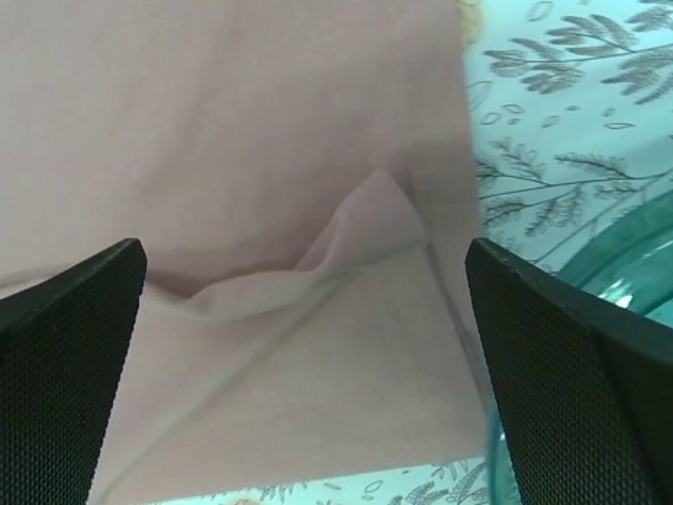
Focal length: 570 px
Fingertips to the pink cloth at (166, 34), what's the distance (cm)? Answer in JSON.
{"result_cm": 12.7}

